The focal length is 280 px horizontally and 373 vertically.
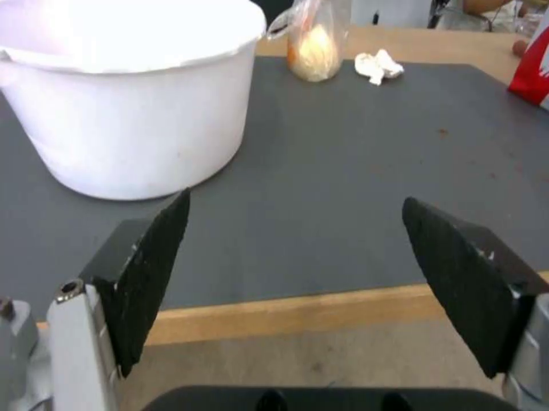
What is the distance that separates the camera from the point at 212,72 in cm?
17.6

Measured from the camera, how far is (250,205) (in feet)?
0.760

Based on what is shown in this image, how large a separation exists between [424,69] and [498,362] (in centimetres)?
52.4

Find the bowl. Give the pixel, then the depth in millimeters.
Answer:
[131,103], 160 millimeters

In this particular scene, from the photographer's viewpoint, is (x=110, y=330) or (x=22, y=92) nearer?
(x=110, y=330)

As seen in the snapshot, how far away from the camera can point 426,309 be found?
0.637 feet

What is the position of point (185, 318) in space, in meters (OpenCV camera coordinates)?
(-0.053, 0.050, 0.165)

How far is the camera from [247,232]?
0.212m

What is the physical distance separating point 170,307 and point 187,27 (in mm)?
250

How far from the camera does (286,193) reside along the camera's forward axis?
0.246m

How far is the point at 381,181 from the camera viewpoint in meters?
0.268

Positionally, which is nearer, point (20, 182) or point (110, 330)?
point (110, 330)

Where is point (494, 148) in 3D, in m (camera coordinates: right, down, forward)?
(0.261, -0.053, 0.326)

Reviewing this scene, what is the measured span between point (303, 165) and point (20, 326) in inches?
9.09

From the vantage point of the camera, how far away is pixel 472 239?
88 millimetres

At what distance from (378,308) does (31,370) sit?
0.586ft

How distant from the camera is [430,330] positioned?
1088 mm

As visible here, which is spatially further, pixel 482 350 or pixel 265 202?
pixel 265 202
